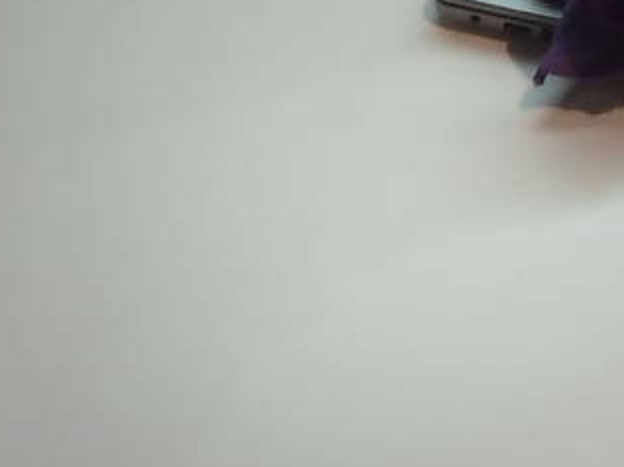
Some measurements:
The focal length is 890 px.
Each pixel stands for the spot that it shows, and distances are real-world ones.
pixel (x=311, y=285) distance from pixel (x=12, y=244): 12.9 cm
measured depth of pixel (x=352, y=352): 33.9 cm
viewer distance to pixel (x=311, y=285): 35.7 cm
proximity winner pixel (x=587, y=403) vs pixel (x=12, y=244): Pixel (x=587, y=403)
